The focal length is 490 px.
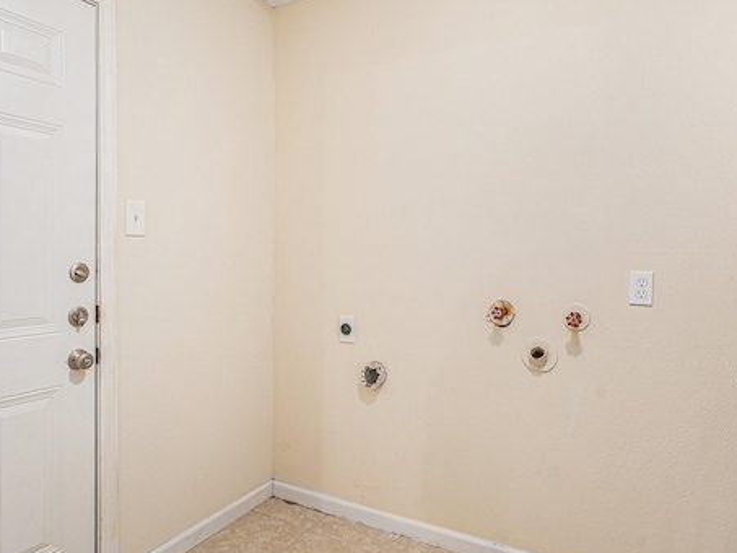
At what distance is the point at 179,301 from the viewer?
1924 mm

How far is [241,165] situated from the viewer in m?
2.17

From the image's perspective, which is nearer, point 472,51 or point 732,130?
point 732,130

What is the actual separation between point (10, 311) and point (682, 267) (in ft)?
6.81

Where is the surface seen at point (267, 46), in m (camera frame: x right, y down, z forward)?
(-0.48, -1.10, 2.30)

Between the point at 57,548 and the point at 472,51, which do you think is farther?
the point at 472,51

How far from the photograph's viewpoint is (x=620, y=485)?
1.70 m

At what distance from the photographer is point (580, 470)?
5.77ft

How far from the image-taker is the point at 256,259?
2.29 meters

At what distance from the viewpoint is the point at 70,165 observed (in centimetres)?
154

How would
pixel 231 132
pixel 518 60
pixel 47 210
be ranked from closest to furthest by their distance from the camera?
pixel 47 210 < pixel 518 60 < pixel 231 132

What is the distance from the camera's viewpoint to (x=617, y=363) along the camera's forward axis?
169 centimetres

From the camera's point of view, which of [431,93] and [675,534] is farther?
[431,93]

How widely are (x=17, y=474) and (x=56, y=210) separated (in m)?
0.80

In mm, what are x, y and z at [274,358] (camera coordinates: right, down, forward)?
(-466, 403, 2410)

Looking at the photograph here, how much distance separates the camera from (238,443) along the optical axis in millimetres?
2223

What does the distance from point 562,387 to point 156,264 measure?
156cm

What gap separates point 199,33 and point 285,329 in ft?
4.40

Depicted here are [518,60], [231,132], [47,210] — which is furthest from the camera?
[231,132]

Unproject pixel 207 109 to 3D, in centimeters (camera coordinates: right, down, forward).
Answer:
(-67, -69, 199)

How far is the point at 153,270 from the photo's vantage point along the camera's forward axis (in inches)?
71.2

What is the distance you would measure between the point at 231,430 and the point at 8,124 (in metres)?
1.44

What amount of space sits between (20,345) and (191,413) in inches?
28.2
